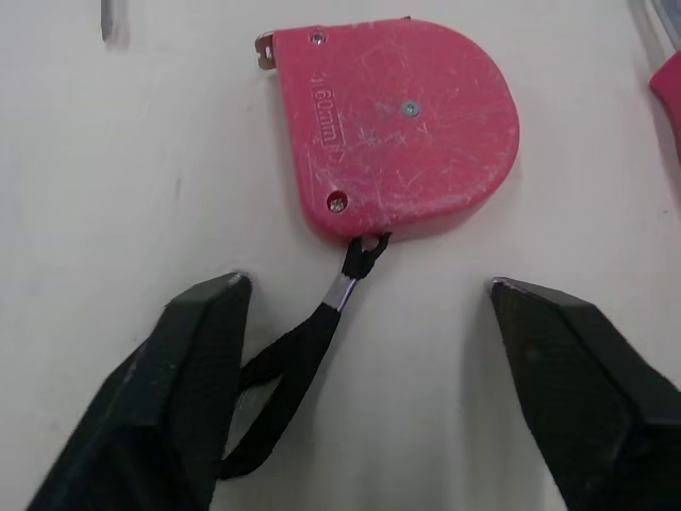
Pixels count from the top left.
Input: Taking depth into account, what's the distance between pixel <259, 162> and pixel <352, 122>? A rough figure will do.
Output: 1 inch
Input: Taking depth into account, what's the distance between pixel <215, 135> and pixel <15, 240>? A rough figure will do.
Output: 2 inches
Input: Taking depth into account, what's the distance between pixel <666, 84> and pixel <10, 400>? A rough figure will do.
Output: 7 inches
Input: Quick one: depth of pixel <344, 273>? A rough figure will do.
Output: 4 inches
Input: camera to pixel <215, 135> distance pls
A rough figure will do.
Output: 4 inches
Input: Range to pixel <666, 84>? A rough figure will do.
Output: 5 inches
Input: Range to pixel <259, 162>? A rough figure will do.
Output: 4 inches
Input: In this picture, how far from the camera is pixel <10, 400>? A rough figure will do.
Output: 3 inches
